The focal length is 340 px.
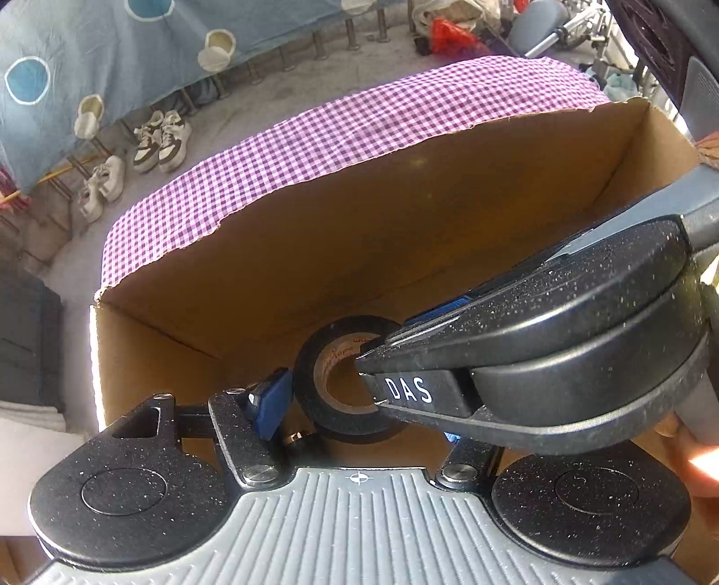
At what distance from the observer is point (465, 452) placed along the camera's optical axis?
68 mm

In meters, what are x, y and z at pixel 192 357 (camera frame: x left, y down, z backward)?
(0.087, 0.031, -0.158)

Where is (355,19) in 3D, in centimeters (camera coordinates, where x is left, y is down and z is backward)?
(2.1, -106.3, -97.3)

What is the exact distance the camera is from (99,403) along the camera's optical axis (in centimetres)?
8.7

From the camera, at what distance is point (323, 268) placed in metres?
0.156

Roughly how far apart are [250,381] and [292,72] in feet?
4.134

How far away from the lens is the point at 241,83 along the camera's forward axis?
105.4 cm

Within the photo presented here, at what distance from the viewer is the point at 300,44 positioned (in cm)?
100.5

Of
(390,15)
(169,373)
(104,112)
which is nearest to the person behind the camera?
(169,373)

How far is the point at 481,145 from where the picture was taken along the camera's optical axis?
11.9cm

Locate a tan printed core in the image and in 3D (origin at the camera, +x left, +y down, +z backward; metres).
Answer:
(323,372), at (0.016, 0.033, -0.145)

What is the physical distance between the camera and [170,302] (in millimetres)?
132

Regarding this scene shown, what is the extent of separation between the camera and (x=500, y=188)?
14.7 centimetres

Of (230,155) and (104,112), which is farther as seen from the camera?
(104,112)

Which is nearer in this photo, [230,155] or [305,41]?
[230,155]

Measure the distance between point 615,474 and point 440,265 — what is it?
0.520 feet

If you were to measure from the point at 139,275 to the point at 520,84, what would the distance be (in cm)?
34.7

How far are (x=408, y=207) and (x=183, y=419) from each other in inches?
4.57
